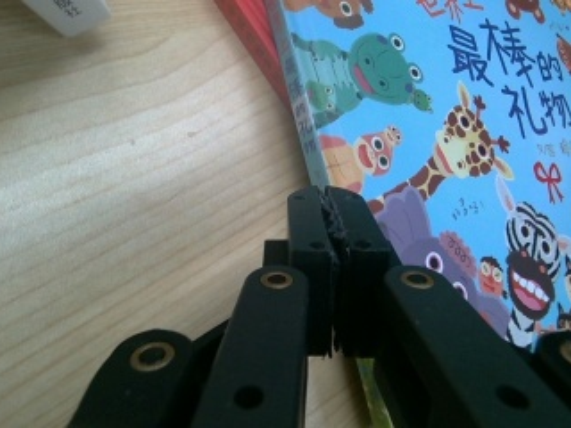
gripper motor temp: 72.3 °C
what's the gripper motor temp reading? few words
72.3 °C
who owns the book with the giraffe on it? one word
Unknown
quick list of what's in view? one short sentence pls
A blue picture book with cartoon animals, something red beside it, part of a white object and the black gripper, over a wooden surface.
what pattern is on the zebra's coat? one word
Stripes
What's the range from the camera to the animal picture book at (477,152)? Report lengths in cm.
18.3
For the spot at pixel (475,102) and the spot at pixel (145,302), whose distance to the camera is larger?
spot at pixel (475,102)
depth of the spot at pixel (20,266)
Report lengths in cm.
10.2
camera to the spot at pixel (97,122) distance pls
Report lengths in cm.
11.9
